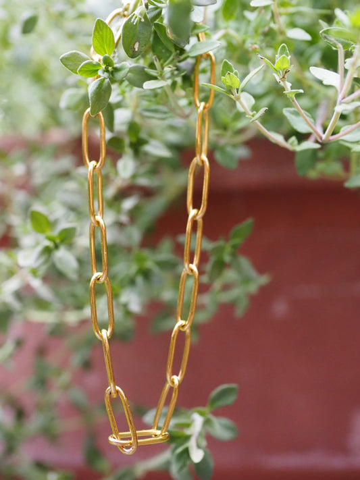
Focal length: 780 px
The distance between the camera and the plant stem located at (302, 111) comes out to 297 mm.
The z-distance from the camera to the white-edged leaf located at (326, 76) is 293 mm.
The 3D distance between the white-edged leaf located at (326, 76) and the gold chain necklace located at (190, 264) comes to 88 mm.
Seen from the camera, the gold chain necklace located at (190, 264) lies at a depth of 305 mm.
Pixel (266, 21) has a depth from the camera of 334 mm.
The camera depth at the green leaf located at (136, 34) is 293 mm.
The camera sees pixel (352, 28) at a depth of 268 mm.
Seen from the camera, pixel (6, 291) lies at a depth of 393 mm.
